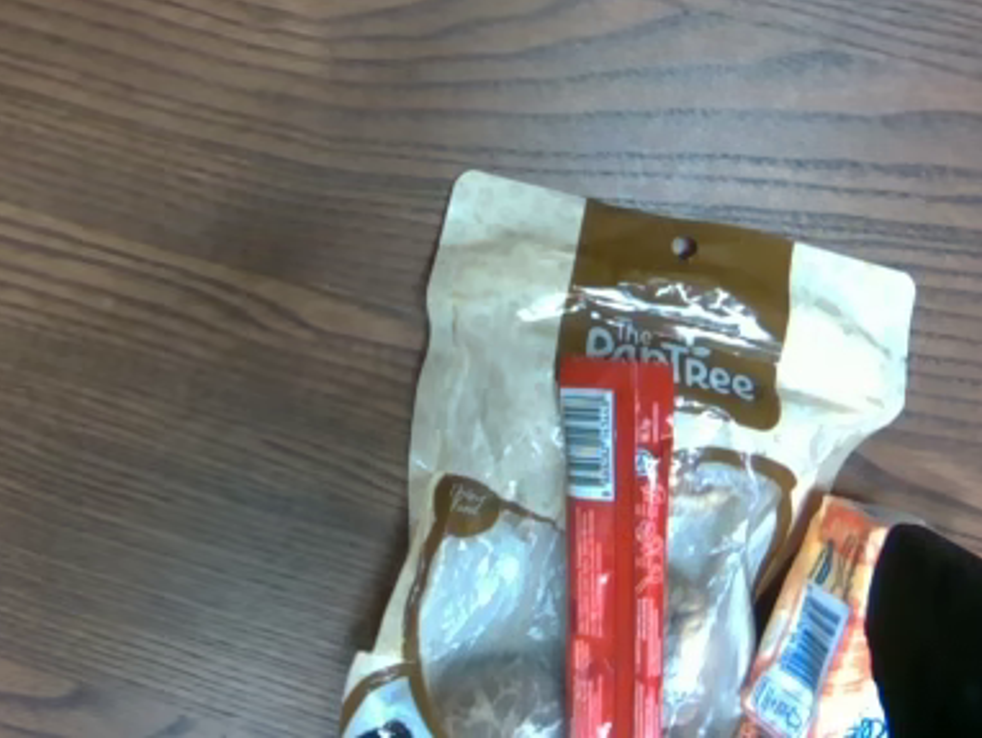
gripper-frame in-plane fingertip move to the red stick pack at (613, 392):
5.9 centimeters to the right, then 6.7 centimeters down
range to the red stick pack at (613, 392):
24.6 centimeters
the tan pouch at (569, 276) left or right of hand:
right
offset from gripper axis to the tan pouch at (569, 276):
4.9 centimeters to the right, then 4.4 centimeters down
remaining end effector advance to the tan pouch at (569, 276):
16.8 centimeters
